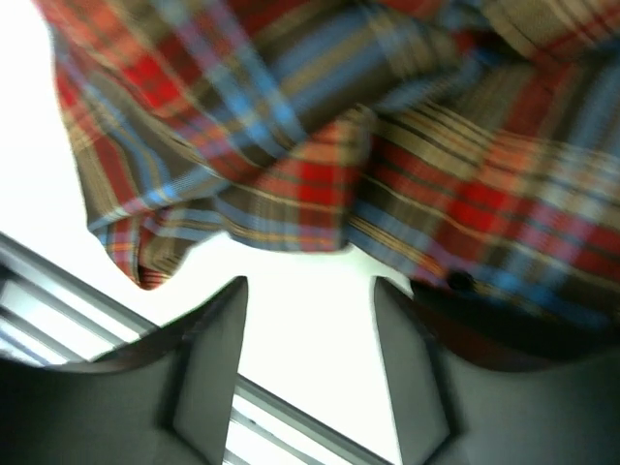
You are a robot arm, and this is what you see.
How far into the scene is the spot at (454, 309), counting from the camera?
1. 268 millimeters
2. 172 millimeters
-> 2
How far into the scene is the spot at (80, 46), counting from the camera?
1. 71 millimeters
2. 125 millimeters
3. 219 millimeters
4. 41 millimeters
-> 2
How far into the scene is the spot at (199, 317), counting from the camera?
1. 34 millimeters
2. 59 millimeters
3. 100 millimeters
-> 3
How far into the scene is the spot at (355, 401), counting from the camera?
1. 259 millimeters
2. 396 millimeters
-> 1
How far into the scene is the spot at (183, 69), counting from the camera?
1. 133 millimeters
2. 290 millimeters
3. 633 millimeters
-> 1
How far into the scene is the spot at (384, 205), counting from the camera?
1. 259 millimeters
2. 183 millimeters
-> 2
